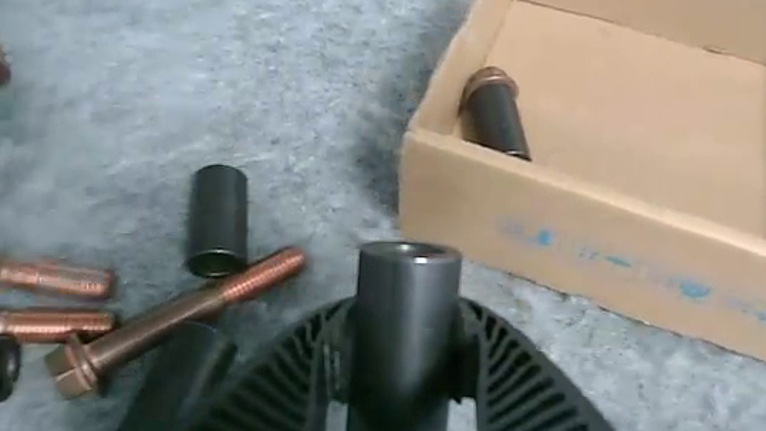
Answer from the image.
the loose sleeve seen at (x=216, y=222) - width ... 17 millimeters
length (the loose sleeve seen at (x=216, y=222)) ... 37 millimeters
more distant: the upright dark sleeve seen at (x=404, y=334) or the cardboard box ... the cardboard box
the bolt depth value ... 180 millimeters
